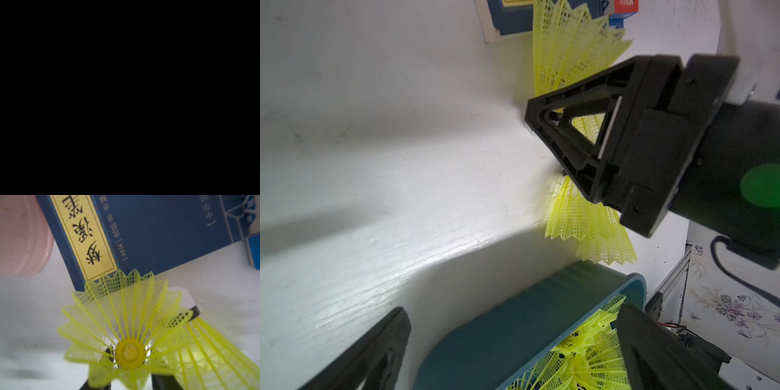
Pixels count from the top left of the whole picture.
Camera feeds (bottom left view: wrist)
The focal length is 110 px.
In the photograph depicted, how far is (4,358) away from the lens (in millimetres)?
151

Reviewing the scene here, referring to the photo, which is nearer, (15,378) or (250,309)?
(250,309)

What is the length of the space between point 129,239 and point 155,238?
1.9 cm

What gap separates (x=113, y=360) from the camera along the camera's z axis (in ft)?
0.294

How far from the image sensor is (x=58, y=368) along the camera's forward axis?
13.5cm

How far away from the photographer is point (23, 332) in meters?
0.134

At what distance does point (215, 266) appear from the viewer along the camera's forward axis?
0.083 m

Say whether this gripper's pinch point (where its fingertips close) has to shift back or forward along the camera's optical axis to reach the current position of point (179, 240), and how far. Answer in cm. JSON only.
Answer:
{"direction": "back", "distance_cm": 1.9}

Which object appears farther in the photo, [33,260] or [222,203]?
[33,260]

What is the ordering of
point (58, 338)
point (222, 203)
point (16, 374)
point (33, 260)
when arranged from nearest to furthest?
point (222, 203) < point (33, 260) < point (58, 338) < point (16, 374)

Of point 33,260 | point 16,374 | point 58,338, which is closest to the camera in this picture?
point 33,260

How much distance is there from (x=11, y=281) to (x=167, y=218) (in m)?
0.171

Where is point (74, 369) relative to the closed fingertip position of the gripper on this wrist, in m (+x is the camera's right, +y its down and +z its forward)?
(-0.066, 0.036, 0.035)

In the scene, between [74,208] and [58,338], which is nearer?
[74,208]

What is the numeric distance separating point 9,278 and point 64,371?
0.392 feet

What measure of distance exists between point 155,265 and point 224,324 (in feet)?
0.238

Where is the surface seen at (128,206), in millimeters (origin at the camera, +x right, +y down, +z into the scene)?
(-1, -57, 78)

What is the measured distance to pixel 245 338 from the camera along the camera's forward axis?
0.292ft

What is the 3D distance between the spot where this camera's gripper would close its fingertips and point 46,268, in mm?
113

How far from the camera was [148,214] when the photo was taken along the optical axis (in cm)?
7.6

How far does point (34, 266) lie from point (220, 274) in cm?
16.0

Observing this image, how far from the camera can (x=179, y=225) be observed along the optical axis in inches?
2.93

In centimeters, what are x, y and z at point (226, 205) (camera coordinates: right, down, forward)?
(5.9, -5.0, 6.8)

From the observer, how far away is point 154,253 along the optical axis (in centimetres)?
8.1

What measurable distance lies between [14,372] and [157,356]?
0.205 m

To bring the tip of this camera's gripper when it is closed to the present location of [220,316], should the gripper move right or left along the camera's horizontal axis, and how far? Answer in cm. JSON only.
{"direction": "right", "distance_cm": 7.3}

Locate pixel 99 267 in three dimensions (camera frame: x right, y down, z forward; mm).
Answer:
(-25, -19, 89)
